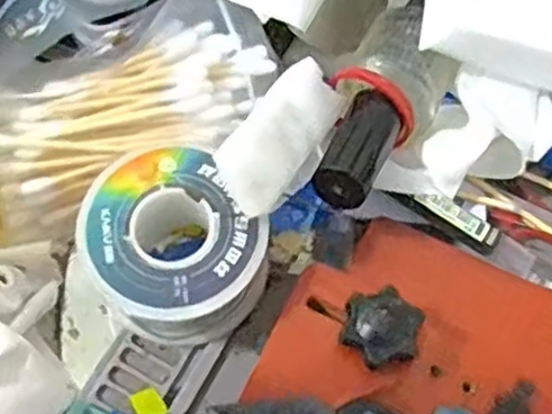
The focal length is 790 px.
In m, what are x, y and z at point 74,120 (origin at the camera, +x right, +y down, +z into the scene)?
(-0.062, -0.027, 0.241)

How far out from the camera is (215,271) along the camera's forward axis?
219mm

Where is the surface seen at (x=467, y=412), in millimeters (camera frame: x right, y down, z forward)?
(55, 59, 229)

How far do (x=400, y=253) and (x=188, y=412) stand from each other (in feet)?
0.268

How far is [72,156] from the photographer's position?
0.790ft

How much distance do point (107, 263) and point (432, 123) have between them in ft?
0.369

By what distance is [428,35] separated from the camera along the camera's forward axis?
9.70 inches

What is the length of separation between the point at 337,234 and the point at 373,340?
50 millimetres

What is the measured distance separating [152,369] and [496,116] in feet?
0.451

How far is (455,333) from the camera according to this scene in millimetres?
240

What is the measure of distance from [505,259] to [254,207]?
0.283 ft

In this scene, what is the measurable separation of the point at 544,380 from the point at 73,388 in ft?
0.459

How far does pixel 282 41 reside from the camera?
25.8 cm

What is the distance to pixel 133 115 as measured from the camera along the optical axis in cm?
24.1

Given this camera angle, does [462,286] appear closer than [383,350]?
No

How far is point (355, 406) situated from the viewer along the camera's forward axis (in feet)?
0.723

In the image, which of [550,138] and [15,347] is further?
[550,138]

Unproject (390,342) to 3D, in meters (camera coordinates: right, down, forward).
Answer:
(0.032, 0.038, 0.220)

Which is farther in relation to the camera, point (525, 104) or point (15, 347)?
point (525, 104)

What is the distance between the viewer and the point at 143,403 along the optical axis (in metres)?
0.232

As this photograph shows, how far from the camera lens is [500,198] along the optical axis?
26.3 cm
